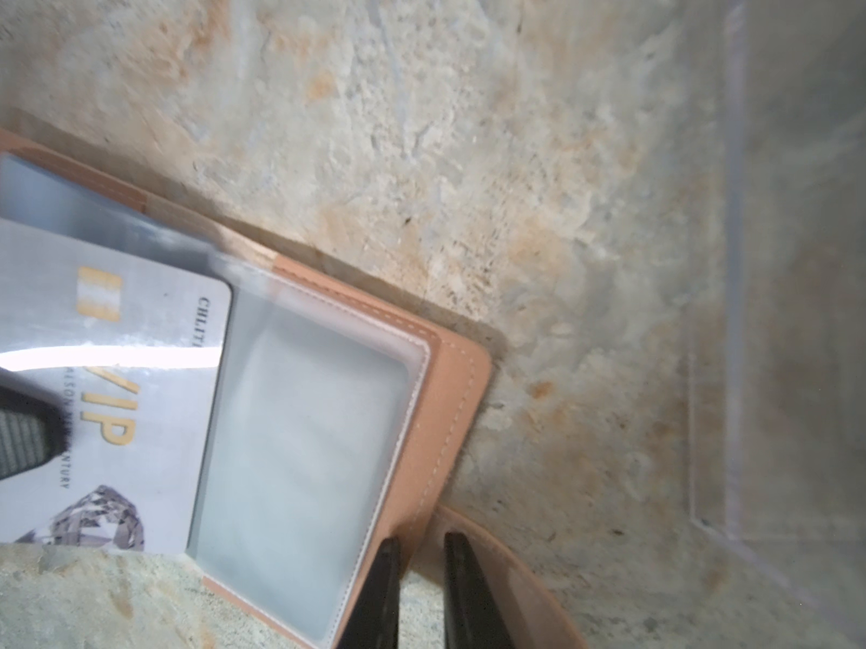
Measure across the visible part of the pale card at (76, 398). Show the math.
True size ≈ 8.8 cm
Opposite edges: (66, 545), (87, 243)
Size in the image = sqrt((87 - 66)^2 + (545 - 243)^2) = 303 px
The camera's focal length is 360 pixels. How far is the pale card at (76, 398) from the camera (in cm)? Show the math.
Depth = focal length * true size / size in the image = 360 * 8.8 / 303 = 10.5 cm
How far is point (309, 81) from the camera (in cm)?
8.9
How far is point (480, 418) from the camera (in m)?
0.09
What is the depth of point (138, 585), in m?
0.14
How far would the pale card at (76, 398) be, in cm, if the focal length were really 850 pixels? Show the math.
Depth = focal length * true size / size in the image = 850 * 8.8 / 303 = 24.7 cm
